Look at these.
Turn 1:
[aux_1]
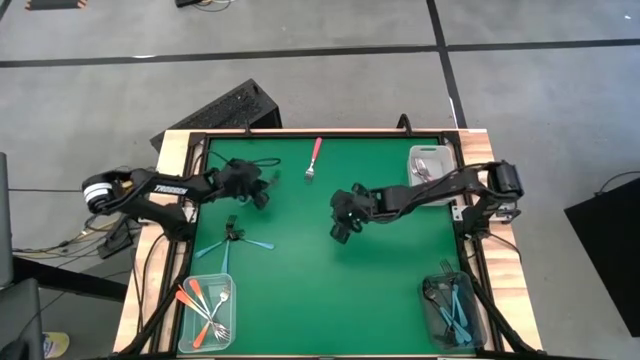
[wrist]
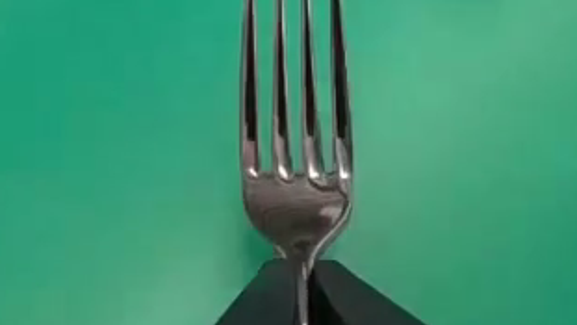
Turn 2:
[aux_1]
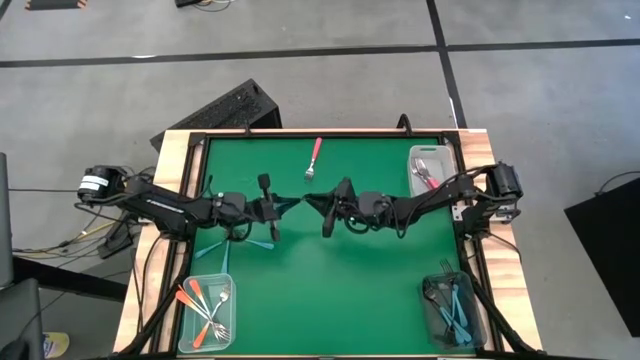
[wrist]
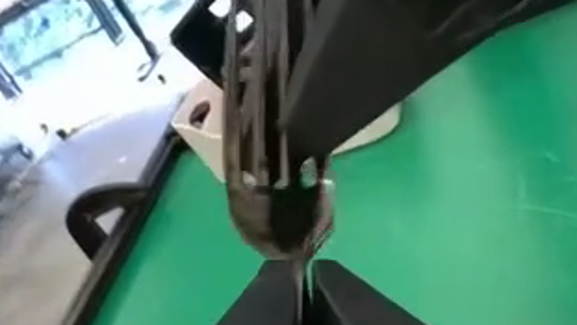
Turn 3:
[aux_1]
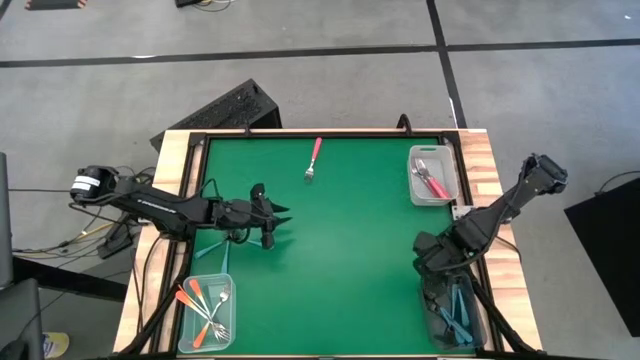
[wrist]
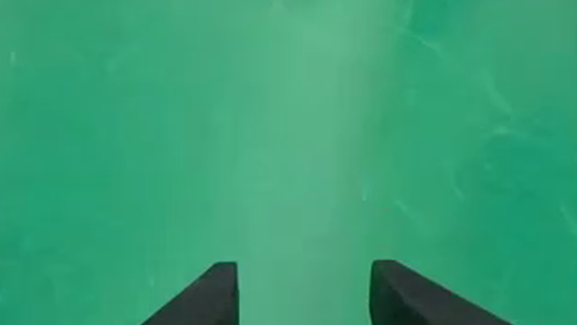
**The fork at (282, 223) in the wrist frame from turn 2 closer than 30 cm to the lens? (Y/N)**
Y

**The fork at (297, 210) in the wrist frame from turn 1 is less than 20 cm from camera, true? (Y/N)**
Y

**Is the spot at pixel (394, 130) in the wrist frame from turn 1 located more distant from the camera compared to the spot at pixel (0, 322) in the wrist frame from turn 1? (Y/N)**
Y

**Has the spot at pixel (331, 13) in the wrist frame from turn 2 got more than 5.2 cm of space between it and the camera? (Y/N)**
Y

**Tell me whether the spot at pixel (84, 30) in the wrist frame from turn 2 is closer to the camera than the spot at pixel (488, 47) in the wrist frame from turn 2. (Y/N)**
N

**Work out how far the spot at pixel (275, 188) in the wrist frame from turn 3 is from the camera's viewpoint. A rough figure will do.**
Looks like 28 cm.

